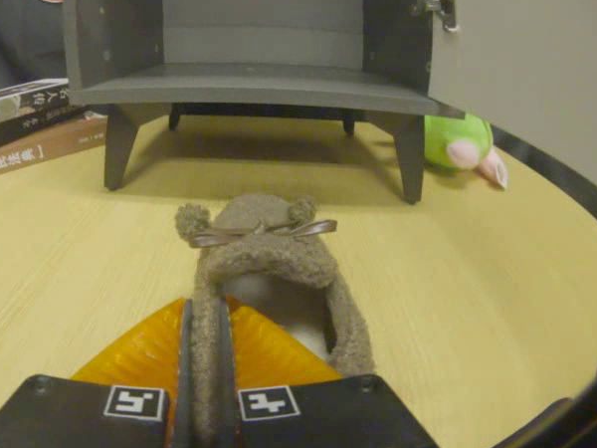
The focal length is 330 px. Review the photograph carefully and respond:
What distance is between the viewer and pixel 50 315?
156mm

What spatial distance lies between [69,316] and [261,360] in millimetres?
139

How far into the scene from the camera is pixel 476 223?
0.31 metres

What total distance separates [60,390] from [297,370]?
73 millimetres

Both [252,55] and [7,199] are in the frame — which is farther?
[252,55]

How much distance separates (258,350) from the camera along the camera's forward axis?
0.11m

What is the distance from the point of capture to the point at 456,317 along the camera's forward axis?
0.20 metres

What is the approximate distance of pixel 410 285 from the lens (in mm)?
228

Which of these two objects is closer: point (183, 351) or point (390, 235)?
point (183, 351)

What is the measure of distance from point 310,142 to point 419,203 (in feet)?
0.69

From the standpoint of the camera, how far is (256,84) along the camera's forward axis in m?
0.25

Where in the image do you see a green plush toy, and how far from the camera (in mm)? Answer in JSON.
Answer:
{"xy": [461, 145], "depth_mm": 363}

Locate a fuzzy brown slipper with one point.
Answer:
[267,266]

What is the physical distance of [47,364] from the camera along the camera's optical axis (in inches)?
4.94

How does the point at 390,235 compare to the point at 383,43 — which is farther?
the point at 383,43

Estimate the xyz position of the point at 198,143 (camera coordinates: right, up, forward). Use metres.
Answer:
(-0.141, 0.132, 0.439)

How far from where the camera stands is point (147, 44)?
13.42 inches

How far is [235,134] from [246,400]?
1.543 feet

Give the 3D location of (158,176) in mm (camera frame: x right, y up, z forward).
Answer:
(-156, 60, 339)
